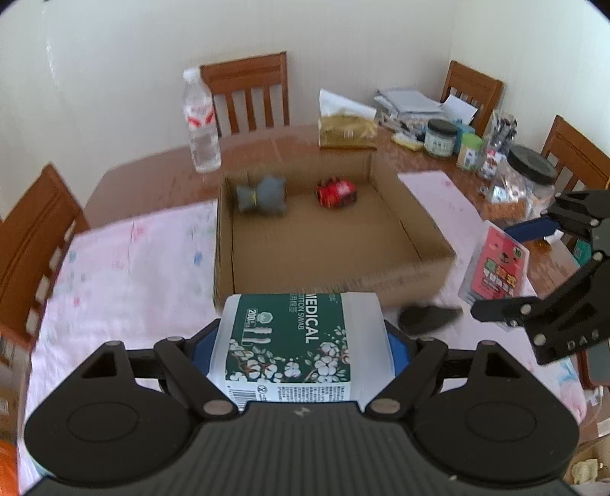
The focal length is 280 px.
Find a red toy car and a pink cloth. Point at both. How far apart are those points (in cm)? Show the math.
Red toy car: at (337, 193), depth ≈ 41.0 cm
Pink cloth: at (126, 275), depth ≈ 36.7 cm
Difference across the image ≈ 33.8 cm
Depth difference = 41.0 - 36.7 = 4.3 cm
Total distance = √(difference across the image² + depth difference²) = √(33.8² + 4.3²) = 34.1 cm
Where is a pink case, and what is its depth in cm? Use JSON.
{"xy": [494, 267], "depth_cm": 18.1}
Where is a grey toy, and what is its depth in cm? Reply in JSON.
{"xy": [263, 195], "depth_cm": 39.6}
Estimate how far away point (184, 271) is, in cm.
37.1
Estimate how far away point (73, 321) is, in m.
0.310
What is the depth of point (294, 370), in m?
0.105
